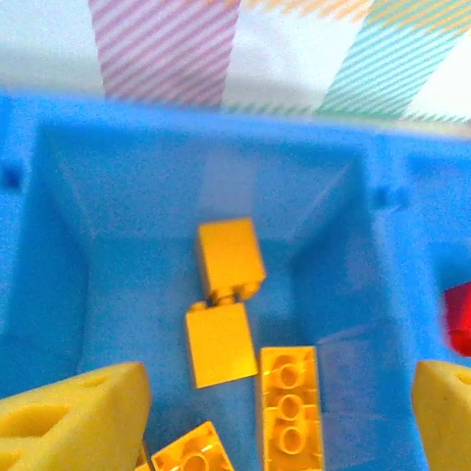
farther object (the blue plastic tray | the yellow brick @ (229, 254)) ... The yellow brick.
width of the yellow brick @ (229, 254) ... 3.6 cm.
